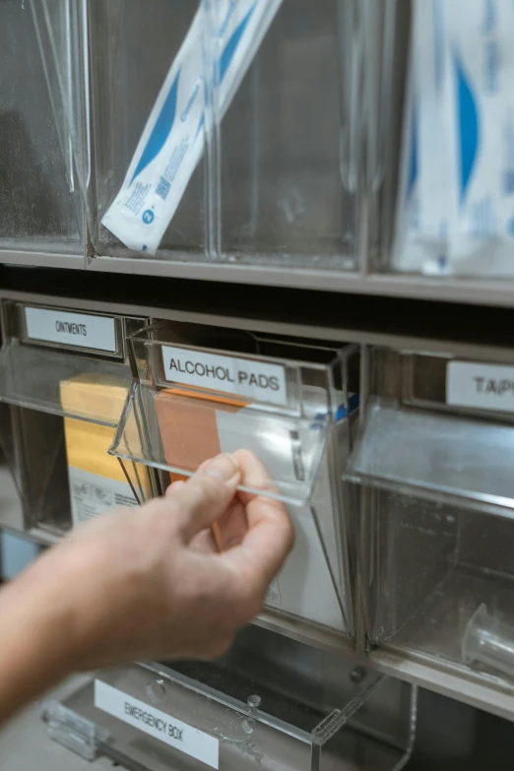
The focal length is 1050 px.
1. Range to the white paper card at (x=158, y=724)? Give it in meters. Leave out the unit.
0.564
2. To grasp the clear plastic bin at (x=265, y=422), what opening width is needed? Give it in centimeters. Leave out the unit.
11.4
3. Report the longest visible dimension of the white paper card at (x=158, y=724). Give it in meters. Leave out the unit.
0.076
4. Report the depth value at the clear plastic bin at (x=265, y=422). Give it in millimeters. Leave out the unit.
461
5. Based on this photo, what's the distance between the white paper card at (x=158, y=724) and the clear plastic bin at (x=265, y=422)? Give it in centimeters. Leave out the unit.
20.3
